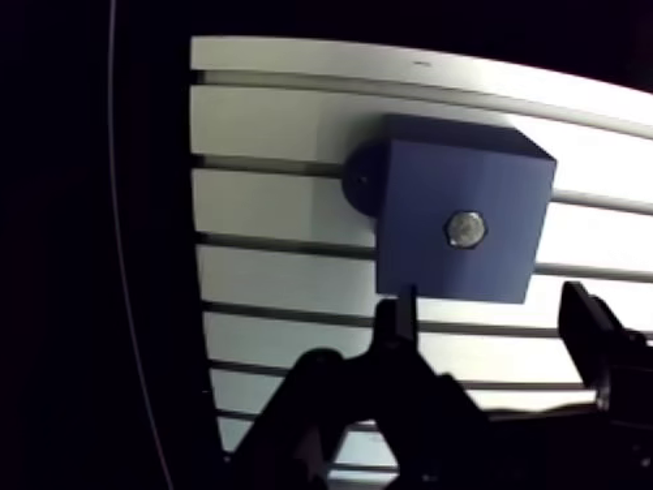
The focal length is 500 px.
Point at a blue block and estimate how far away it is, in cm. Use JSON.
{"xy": [433, 248], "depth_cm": 22.9}
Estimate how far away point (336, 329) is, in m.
0.331
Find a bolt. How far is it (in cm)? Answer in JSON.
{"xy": [465, 231], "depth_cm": 22.5}
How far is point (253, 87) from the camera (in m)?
0.260
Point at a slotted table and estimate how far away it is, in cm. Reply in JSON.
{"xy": [284, 129], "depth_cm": 27.2}
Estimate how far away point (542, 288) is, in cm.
32.4
